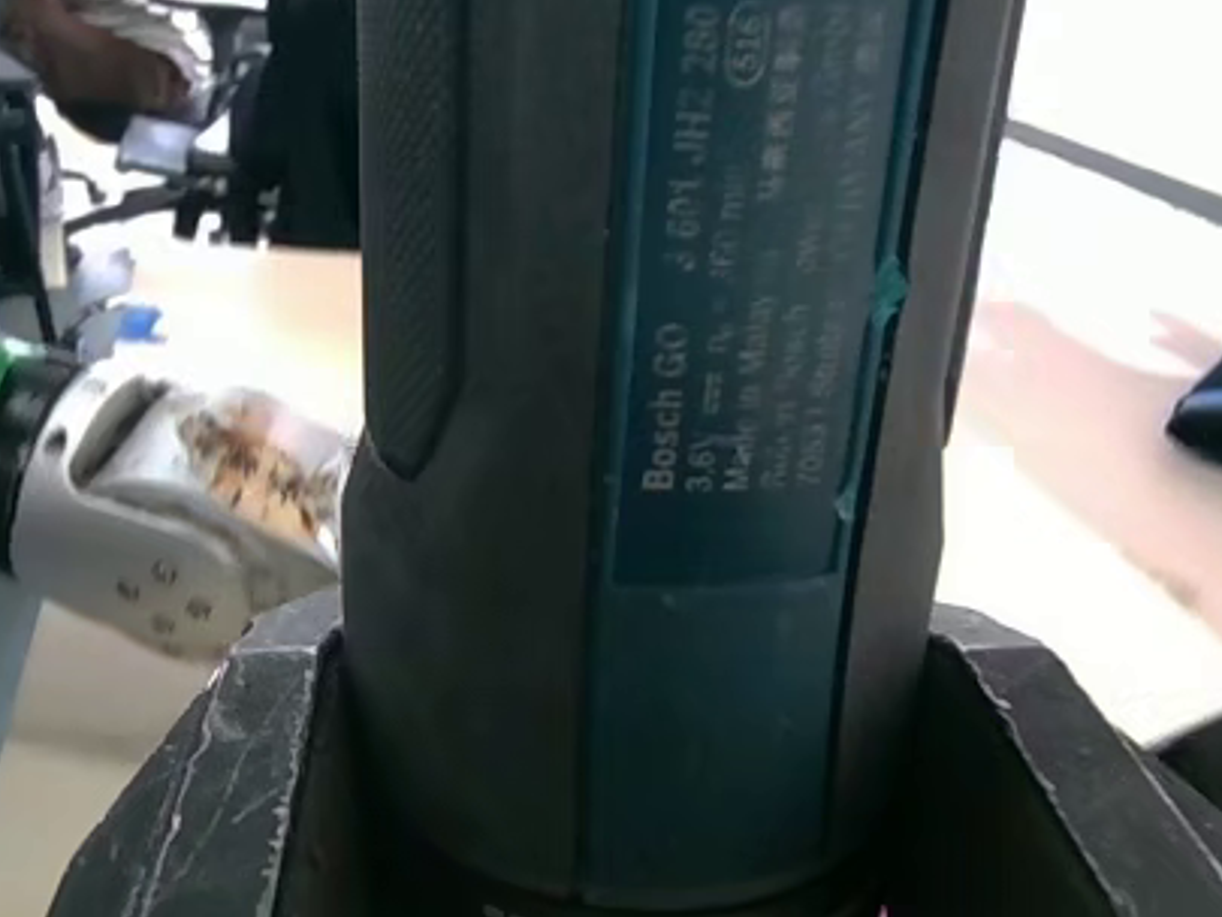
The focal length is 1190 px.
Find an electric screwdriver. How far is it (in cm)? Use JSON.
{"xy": [689, 25], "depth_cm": 5.5}
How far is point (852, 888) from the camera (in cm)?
7.5
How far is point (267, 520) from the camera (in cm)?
28.0
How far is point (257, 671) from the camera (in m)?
0.075
